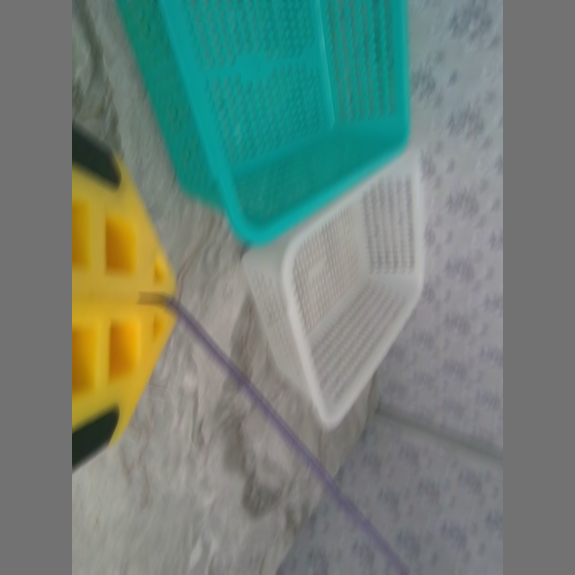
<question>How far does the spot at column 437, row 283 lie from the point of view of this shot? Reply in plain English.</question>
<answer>Close to 63.8 cm.</answer>
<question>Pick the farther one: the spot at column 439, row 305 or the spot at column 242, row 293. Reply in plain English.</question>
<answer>The spot at column 439, row 305 sits farther back.</answer>
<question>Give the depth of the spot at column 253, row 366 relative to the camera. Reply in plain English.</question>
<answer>The depth is 46.4 cm.</answer>
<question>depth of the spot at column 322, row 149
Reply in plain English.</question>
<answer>About 45.1 cm from the camera.</answer>
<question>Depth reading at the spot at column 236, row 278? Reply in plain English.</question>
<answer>Approximately 41.4 cm.</answer>
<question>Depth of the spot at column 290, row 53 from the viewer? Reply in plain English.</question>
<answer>Somewhere near 41.5 cm.</answer>
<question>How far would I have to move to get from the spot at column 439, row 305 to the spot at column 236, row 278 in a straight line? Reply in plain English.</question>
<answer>42.5 cm</answer>
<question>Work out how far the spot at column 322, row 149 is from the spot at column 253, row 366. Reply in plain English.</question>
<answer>I get 29.4 cm.</answer>
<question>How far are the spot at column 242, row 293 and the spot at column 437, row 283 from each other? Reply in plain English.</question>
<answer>Estimated: 39.1 cm.</answer>
